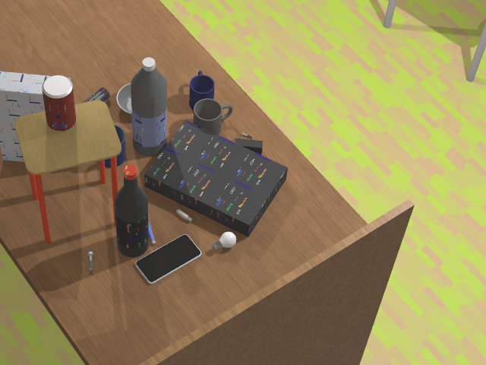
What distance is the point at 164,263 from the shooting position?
2502 mm

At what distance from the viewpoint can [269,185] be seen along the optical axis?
260.2 cm

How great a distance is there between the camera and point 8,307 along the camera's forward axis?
3.14 meters

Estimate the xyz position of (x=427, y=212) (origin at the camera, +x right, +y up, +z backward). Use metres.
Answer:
(0.607, -0.099, -3.445)

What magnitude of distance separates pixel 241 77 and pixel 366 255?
56.30 inches

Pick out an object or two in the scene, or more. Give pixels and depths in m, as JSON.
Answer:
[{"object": "mug", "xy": [200, 89], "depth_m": 2.812}]

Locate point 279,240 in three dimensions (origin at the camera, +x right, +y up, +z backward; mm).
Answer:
(89, -143, -2571)

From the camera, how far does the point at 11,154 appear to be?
264.0 centimetres

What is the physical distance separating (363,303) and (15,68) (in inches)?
44.44

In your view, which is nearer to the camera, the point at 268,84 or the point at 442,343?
the point at 442,343

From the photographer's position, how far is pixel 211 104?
2737 millimetres

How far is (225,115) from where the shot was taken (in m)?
2.76

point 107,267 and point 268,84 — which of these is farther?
point 268,84

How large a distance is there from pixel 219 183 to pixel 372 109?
1237 mm

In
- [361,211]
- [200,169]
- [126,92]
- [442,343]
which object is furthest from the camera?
[361,211]

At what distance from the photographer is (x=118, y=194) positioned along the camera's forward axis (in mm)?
2366

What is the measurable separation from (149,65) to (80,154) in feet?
0.97

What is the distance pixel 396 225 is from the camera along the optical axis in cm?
243.7
